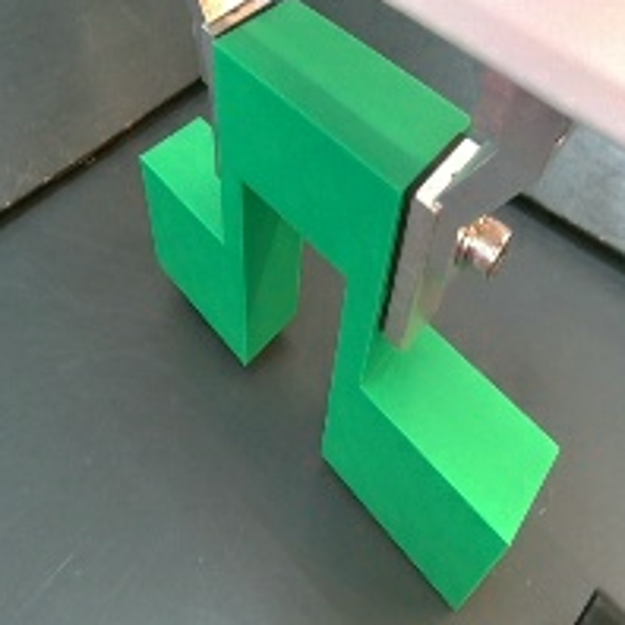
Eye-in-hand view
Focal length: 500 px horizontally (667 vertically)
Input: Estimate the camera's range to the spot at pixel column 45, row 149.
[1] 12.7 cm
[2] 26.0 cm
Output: 2
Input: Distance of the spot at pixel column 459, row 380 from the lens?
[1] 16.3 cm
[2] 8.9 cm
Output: 1
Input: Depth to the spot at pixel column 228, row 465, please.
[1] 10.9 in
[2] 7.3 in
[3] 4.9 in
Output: 2
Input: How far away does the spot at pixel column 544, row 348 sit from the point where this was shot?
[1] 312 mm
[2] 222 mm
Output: 2
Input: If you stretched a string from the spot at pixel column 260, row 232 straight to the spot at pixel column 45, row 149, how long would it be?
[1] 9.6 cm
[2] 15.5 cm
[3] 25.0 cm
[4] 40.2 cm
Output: 2
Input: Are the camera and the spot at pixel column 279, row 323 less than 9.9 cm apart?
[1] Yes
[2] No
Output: 2
